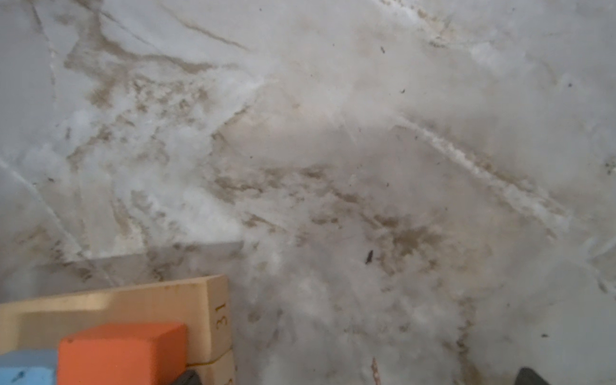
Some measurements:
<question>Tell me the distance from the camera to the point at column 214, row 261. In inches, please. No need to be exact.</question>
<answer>Its depth is about 5 in.</answer>
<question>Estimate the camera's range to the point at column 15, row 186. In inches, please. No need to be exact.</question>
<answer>That's 6 in.</answer>
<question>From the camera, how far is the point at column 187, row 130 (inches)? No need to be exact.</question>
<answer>Maybe 5 in.</answer>
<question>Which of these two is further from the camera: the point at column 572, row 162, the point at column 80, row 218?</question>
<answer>Looks like the point at column 80, row 218.</answer>
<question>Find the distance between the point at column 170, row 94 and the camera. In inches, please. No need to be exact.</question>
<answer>Maybe 5 in.</answer>
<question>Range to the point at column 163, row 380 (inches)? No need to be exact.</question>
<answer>4 in or so.</answer>
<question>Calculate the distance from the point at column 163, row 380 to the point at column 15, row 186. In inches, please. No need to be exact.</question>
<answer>Around 4 in, point to point.</answer>
